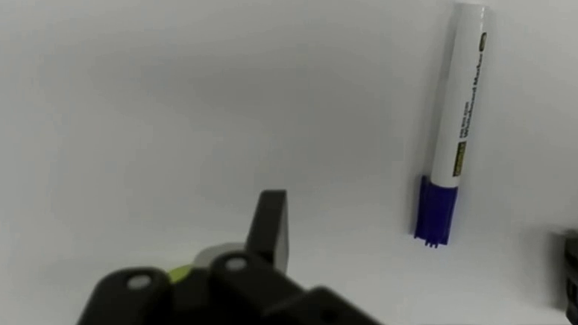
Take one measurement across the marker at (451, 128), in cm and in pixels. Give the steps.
Actual size ≈ 13.2 cm
Opposite edges: (427, 244), (477, 4)
Size in the image = √((477 - 427)² + (244 - 4)²) = 245 px
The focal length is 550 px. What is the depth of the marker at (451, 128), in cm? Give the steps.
Depth = focal length · actual size / size in the image = 550 · 13.2 / 245 = 29.6 cm
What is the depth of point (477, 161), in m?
0.302
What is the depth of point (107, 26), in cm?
26.9
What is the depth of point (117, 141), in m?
0.290
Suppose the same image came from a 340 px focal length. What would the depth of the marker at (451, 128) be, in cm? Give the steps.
Depth = focal length · actual size / size in the image = 340 · 13.2 / 245 = 18.3 cm
